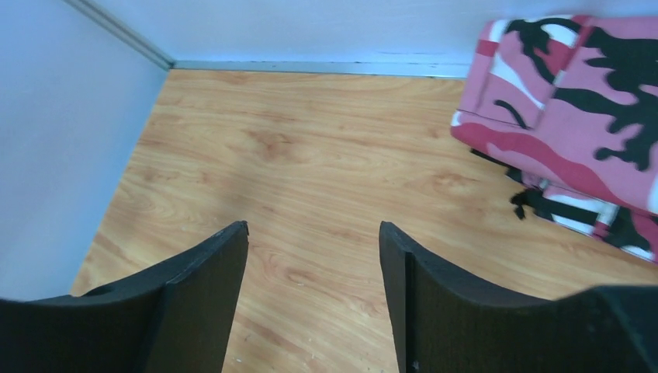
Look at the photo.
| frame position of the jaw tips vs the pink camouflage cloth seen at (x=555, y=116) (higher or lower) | Lower. |
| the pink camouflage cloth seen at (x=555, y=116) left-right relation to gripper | Right. |
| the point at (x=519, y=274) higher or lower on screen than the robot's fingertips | Lower. |
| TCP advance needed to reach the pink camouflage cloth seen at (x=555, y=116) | 7.5 in. |
